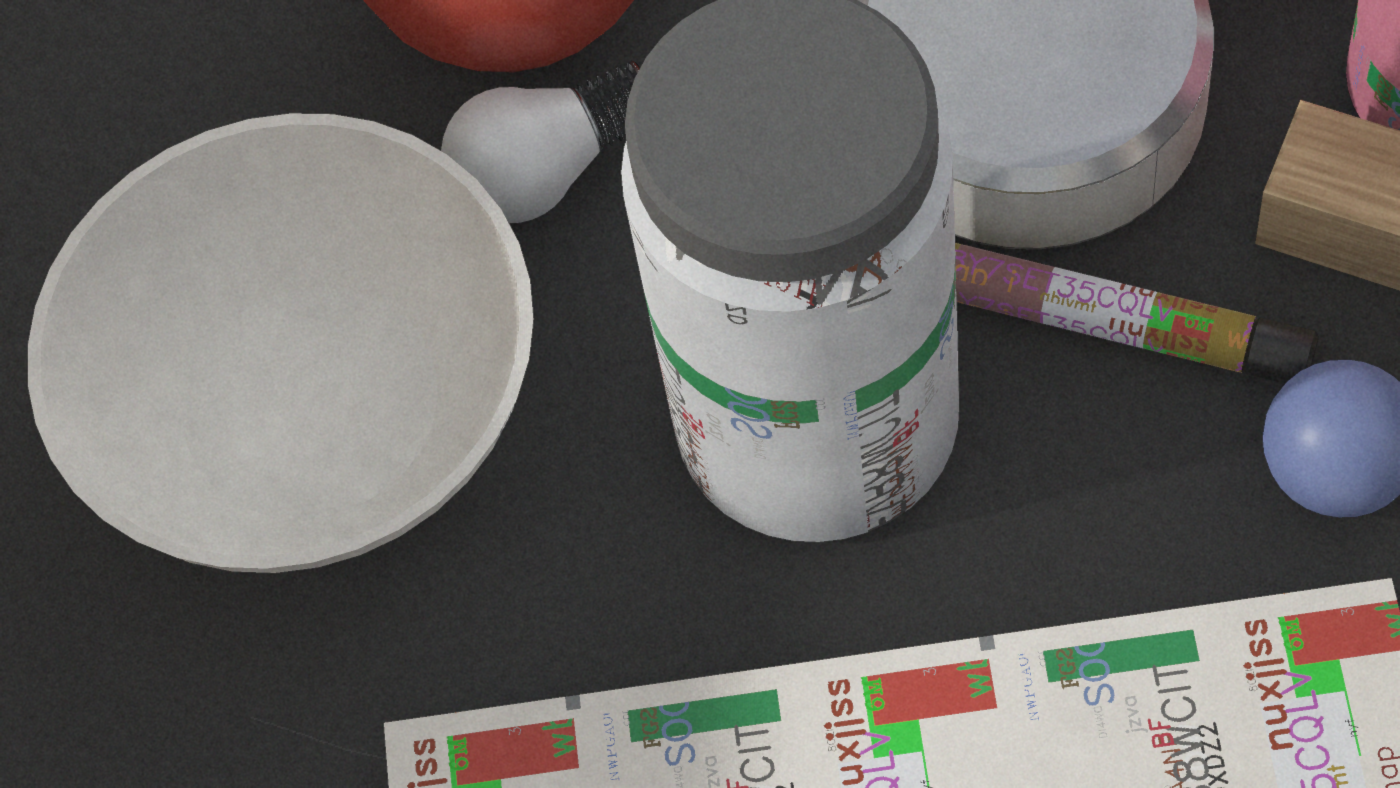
* **camera depth of the bulb near column 537, row 139:** 720 mm.
* **Distance (the ball near column 1336, row 438, pixel column 431, row 392):** 209 mm.
* **depth reading for the bowl near column 280, row 342:** 731 mm.
* **range to pixel column 560, row 133:** 724 mm.
* **the ball near column 1336, row 438 camera range:** 665 mm.
* **which nearer pixel column 1377, row 238 vs pixel column 743, row 223:** Pixel column 743, row 223.
* **the jar near column 798, row 260 camera range:** 582 mm.
* **pixel column 1025, row 253 vs pixel column 831, row 35 nearer camera:** Pixel column 831, row 35.
